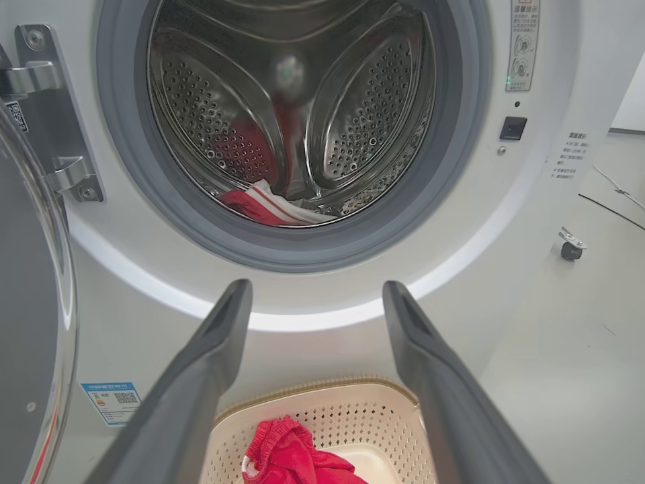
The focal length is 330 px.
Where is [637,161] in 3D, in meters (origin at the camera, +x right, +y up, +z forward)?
(1.904, 0.486, 1.927)

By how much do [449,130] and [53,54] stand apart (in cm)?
31.0

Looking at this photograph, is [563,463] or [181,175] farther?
[563,463]

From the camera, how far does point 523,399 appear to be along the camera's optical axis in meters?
0.555

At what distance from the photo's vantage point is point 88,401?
0.410m

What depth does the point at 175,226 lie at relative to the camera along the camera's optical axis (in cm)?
31.0

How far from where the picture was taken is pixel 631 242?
1057 millimetres

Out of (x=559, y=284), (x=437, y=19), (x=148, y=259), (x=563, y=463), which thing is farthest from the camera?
(x=559, y=284)

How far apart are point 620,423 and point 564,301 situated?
0.315 m

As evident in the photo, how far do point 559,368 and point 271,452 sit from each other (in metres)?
0.570

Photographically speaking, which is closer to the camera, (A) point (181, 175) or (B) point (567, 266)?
(A) point (181, 175)

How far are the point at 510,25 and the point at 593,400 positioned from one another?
2.090ft

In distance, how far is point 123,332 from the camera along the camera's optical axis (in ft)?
1.143

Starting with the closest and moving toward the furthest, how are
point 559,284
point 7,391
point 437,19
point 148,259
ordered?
point 7,391, point 437,19, point 148,259, point 559,284

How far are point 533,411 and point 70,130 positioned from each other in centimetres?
71.2

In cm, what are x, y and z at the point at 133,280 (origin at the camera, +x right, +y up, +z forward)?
(-18.3, -3.8, 31.8)

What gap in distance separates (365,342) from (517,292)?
0.612 ft

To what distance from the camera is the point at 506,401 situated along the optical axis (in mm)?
552

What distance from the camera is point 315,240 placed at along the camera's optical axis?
1.157ft

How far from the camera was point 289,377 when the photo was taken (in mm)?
422

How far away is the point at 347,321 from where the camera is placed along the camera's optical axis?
38.1cm

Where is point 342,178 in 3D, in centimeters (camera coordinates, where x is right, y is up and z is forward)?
(2.2, 7.0, 36.6)

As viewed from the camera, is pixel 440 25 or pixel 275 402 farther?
pixel 275 402
